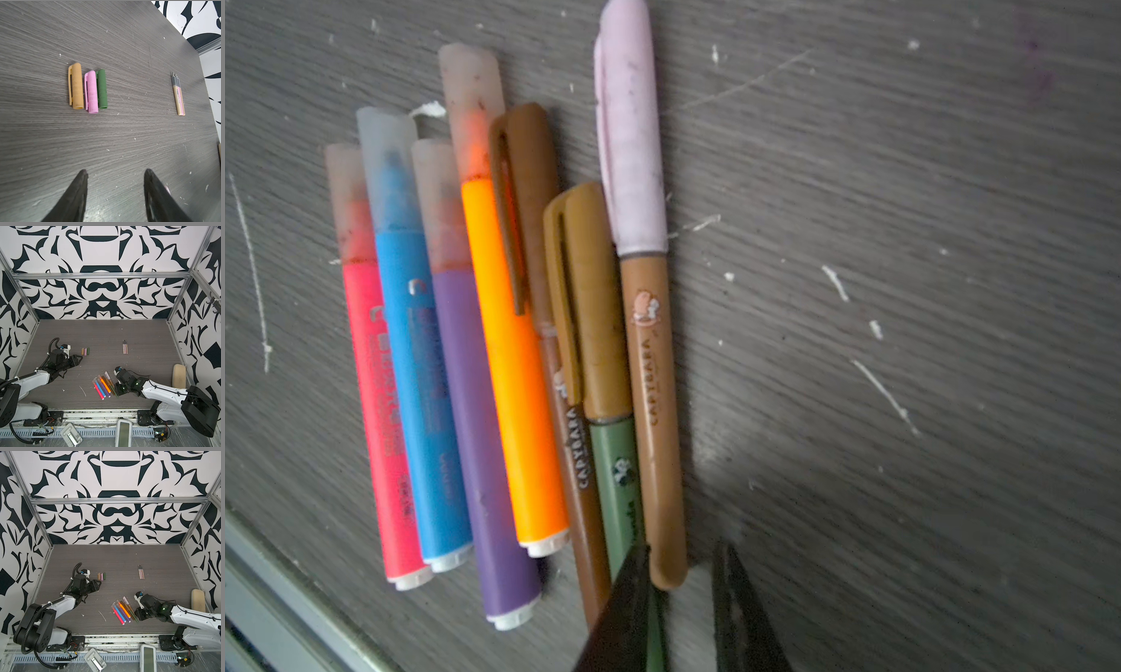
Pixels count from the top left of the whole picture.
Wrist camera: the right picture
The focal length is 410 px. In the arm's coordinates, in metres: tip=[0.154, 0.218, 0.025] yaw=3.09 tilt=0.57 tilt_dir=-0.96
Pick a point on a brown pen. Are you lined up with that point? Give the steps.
Brown pen: at (650, 374)
Going straight down, the gripper lands at: (703, 530)
Gap right in the picture ≈ -0.010 m
Gap up in the picture ≈ 0.040 m
Picture right, in the arm's axes = (cos(yaw), sin(yaw)) = (cos(3.09), sin(3.09)) = (-0.999, 0.052)
Picture up, in the arm's axes = (-sin(yaw), cos(yaw)) = (-0.052, -0.999)
Move = gap right × picture right + gap up × picture up = -0.010 × (-0.999, 0.052) + 0.040 × (-0.052, -0.999) = (0.008, -0.040) m
Target = tip + move = (0.154, 0.218) + (0.008, -0.040) = (0.162, 0.178) m
Length of the move = √(0.008² + (-0.040)²) = 0.041 m
Lined up (within 0.02 m)? 0.041 ≥ 0.02, so no
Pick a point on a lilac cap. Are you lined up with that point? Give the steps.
Lilac cap: at (631, 129)
Going straight down, the gripper lands at: (703, 530)
Gap right in the picture ≈ -0.014 m
Gap up in the picture ≈ 0.096 m
Picture right, in the arm's axes = (cos(yaw), sin(yaw)) = (cos(3.09), sin(3.09)) = (-0.999, 0.052)
Picture up, in the arm's axes = (-sin(yaw), cos(yaw)) = (-0.052, -0.999)
Move = gap right × picture right + gap up × picture up = -0.014 × (-0.999, 0.052) + 0.096 × (-0.052, -0.999) = (0.009, -0.097) m
Target = tip + move = (0.154, 0.218) + (0.009, -0.097) = (0.163, 0.121) m
Length of the move = √(0.009² + (-0.097)²) = 0.097 m
Lined up (within 0.02 m)? 0.097 ≥ 0.02, so no
